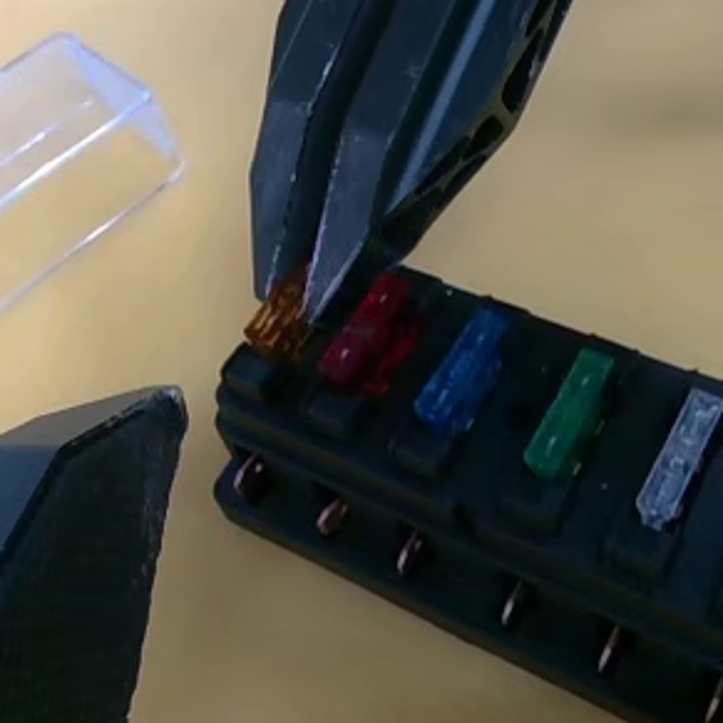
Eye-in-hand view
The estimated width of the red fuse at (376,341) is 1cm.
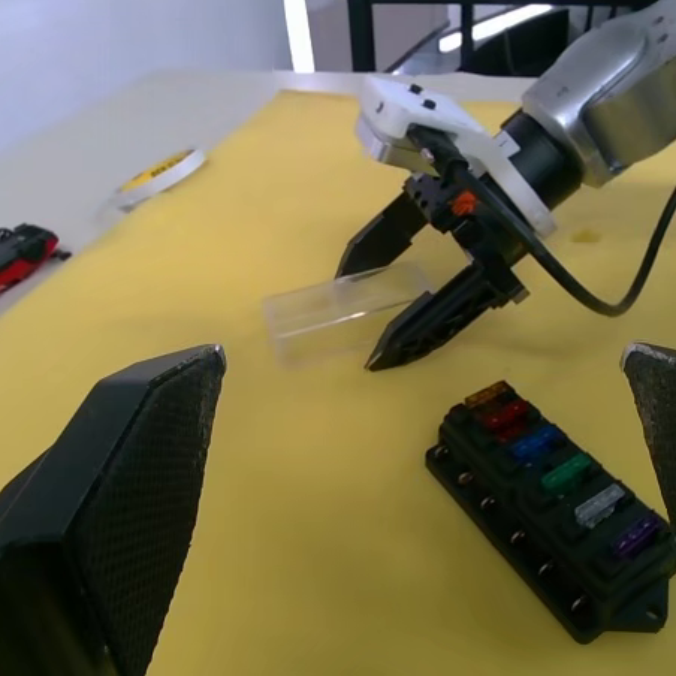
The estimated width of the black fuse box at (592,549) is 5cm.
